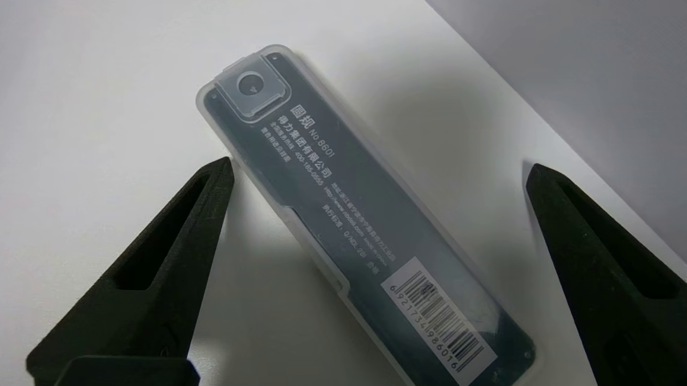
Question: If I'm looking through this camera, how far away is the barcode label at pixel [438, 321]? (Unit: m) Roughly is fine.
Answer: 0.10m

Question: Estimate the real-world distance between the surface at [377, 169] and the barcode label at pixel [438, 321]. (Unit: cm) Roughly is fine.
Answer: 4cm

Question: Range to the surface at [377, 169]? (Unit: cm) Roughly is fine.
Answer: 11cm

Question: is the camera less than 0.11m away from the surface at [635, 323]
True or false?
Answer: true

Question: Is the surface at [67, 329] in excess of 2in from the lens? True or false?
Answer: true

